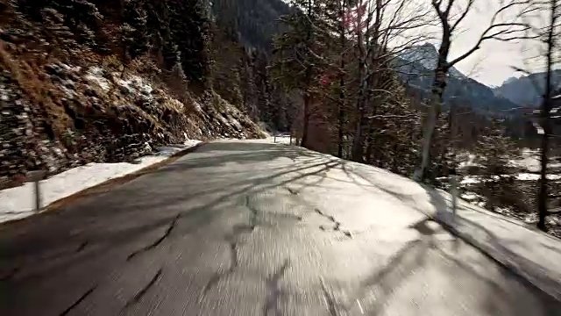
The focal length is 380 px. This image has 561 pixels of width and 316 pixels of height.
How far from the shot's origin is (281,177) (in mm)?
10227

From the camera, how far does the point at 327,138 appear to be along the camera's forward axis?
3094 centimetres

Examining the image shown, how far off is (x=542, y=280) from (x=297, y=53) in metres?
25.4

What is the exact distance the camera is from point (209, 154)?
51.9 feet

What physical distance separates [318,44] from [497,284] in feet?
80.3

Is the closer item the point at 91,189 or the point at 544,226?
the point at 91,189

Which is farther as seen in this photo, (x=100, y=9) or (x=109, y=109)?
(x=100, y=9)

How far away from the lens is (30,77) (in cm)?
993

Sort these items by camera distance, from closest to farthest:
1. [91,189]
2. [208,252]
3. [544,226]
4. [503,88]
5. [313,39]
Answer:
1. [208,252]
2. [91,189]
3. [544,226]
4. [503,88]
5. [313,39]

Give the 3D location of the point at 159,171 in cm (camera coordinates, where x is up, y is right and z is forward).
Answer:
(-39, -347, 1095)

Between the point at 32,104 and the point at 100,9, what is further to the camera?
the point at 100,9

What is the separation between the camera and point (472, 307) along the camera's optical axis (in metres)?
3.23

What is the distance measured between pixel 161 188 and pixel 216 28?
212 feet

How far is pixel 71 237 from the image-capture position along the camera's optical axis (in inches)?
189

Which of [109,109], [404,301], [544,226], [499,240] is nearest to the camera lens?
[404,301]

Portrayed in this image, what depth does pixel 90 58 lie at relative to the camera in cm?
1633

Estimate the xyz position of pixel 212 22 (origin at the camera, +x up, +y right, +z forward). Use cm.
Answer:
(2237, -1122, 6338)

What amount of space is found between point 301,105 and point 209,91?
13.6 meters

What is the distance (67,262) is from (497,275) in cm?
450

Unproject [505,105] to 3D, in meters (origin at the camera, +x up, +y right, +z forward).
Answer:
(2.26, 9.73, 16.61)

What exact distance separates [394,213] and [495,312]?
11.3 ft

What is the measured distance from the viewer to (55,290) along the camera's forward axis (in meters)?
3.30

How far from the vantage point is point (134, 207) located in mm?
6473
